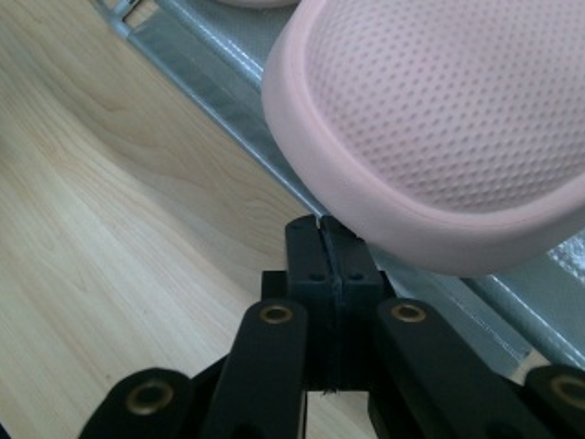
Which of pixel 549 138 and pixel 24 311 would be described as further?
pixel 24 311

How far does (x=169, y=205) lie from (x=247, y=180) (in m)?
0.07

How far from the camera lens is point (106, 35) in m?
0.37

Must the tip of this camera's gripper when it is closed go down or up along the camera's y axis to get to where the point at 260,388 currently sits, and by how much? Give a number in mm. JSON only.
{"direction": "down", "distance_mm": 17}

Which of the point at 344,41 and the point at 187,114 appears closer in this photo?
the point at 344,41

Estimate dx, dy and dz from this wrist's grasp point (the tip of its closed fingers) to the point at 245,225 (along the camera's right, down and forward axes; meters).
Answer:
(-0.045, -0.001, 0.215)

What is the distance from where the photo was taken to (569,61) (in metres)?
0.11

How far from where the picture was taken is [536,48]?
0.11 meters

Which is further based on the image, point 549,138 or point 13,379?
point 13,379

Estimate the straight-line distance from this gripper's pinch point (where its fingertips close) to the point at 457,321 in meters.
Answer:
0.23

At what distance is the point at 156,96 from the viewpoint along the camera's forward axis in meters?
0.35

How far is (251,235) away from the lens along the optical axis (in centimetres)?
32.5

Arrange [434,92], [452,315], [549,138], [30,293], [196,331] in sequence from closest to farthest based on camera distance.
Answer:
[434,92]
[549,138]
[452,315]
[196,331]
[30,293]

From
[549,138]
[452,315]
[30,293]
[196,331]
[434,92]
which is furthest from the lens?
[30,293]

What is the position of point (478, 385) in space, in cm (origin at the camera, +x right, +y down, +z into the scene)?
(2.6, 2.3, 5.6)

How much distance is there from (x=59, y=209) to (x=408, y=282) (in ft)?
1.00

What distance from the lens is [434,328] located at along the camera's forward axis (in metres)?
0.07

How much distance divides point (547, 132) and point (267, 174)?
24.3 cm

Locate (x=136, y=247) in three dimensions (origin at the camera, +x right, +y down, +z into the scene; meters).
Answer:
(-0.133, 0.024, 0.335)

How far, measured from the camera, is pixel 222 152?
0.34 meters

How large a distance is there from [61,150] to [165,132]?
101 millimetres

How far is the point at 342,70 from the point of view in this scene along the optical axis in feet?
0.31

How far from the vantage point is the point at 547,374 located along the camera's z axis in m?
0.06

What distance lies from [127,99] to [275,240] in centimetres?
18.9

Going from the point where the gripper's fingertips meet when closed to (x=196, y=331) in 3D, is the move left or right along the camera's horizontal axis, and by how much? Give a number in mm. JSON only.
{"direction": "left", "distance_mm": 84}

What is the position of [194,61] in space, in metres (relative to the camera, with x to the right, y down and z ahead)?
(-0.087, -0.141, 0.352)

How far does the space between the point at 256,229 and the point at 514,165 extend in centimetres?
25.4
